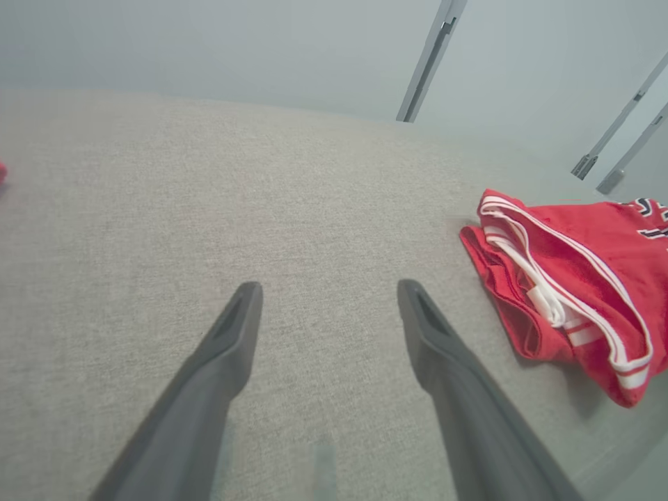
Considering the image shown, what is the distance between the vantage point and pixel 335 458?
0.16 metres

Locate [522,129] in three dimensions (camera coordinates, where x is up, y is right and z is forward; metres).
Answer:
(0.388, 0.605, 1.093)

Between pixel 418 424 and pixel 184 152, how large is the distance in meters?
0.26

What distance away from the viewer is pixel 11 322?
14.9 centimetres

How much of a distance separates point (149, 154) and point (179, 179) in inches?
1.66

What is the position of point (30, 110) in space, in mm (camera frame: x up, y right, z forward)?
(116, -252, 274)

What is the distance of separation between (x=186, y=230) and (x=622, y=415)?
1.069 ft

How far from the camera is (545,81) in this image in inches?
38.74

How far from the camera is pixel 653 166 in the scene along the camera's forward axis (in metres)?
1.15

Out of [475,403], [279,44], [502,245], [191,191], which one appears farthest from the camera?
[279,44]

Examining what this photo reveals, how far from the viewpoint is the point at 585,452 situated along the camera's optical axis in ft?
0.69

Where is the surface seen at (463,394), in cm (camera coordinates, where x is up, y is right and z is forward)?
(-2.9, 2.5, 6.8)

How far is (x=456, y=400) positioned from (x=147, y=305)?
15.7cm

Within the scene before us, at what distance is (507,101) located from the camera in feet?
3.23

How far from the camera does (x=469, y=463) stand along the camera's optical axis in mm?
61

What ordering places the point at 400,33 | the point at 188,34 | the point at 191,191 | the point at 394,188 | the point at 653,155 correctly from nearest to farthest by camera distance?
the point at 191,191
the point at 394,188
the point at 188,34
the point at 400,33
the point at 653,155

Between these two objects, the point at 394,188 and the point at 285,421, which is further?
the point at 394,188

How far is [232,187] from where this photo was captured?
10.16 inches

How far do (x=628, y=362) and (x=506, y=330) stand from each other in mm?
71

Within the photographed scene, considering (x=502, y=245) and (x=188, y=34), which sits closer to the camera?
(x=502, y=245)

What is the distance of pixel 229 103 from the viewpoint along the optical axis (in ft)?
1.29

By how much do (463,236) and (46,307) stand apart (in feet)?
0.93

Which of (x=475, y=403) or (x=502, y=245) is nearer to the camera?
(x=475, y=403)
